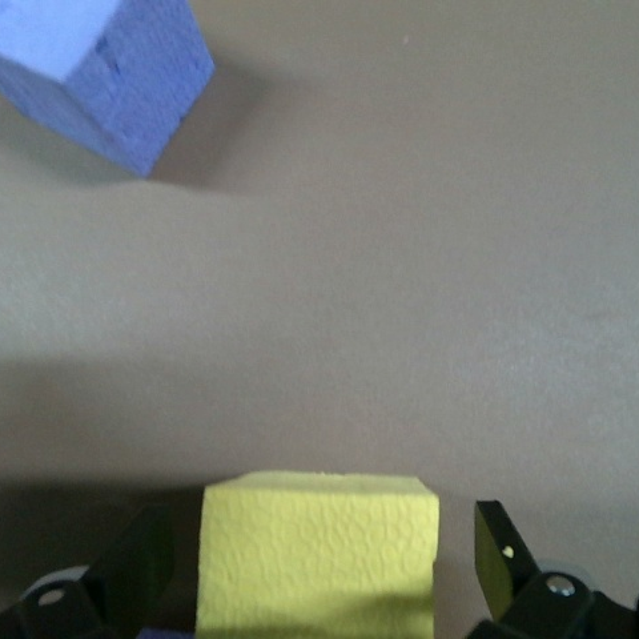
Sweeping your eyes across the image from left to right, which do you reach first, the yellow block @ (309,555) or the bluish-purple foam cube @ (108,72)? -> the bluish-purple foam cube
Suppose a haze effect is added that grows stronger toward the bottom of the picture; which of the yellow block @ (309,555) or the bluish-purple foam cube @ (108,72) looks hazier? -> the yellow block
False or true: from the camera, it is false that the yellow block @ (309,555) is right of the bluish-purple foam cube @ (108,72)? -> false
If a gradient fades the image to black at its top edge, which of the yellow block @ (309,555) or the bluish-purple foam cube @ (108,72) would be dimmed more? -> the bluish-purple foam cube
